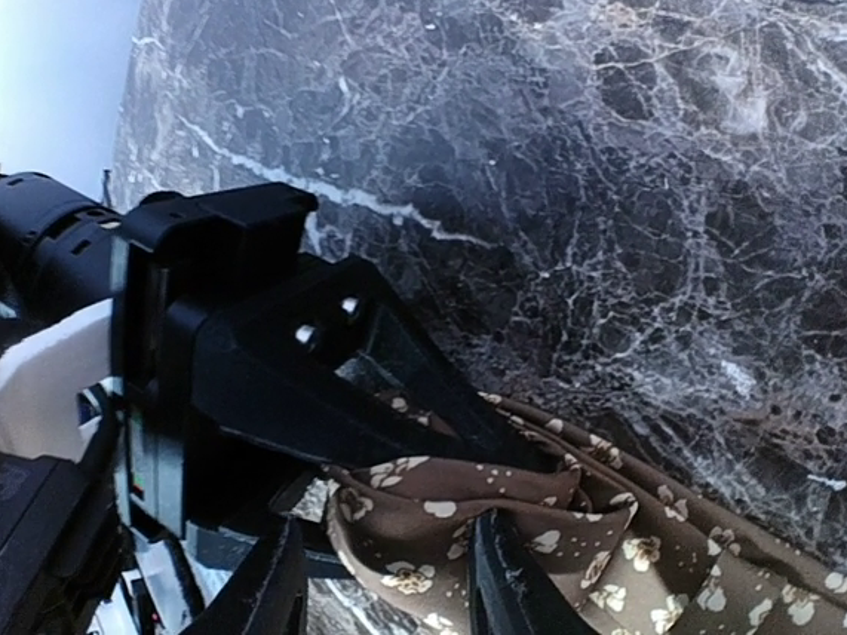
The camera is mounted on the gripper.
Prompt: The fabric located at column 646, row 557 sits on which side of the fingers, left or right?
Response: right

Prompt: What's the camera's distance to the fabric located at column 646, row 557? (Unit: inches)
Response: 3.4 inches

